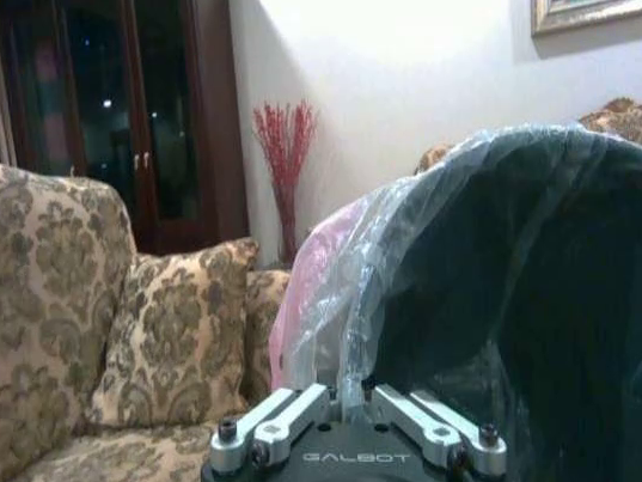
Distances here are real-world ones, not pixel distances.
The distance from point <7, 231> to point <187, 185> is 55.0 inches.
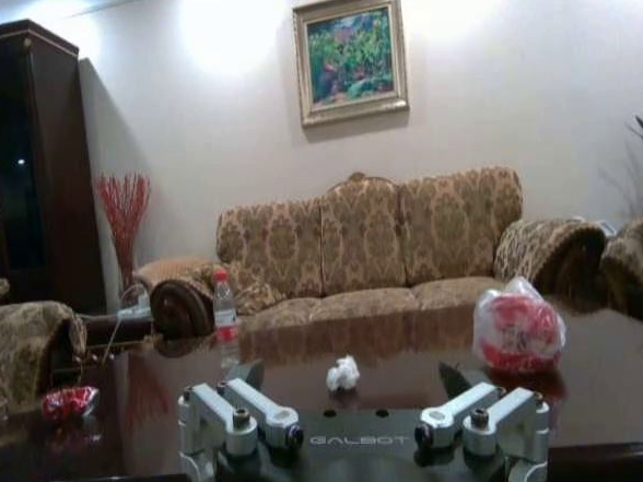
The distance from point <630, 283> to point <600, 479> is 47.7 inches.
